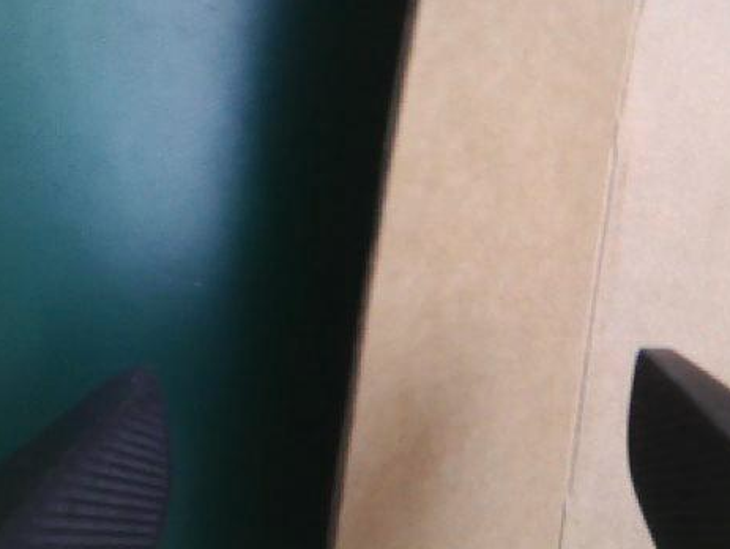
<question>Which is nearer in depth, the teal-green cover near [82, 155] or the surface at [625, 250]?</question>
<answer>The teal-green cover near [82, 155]</answer>
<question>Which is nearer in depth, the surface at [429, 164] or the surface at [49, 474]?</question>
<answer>The surface at [49, 474]</answer>
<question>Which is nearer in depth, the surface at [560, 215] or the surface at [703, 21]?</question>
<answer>The surface at [560, 215]</answer>
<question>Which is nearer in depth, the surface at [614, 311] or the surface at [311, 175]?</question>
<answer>The surface at [311, 175]</answer>
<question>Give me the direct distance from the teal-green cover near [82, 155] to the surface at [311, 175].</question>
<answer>About 4.6 centimetres</answer>
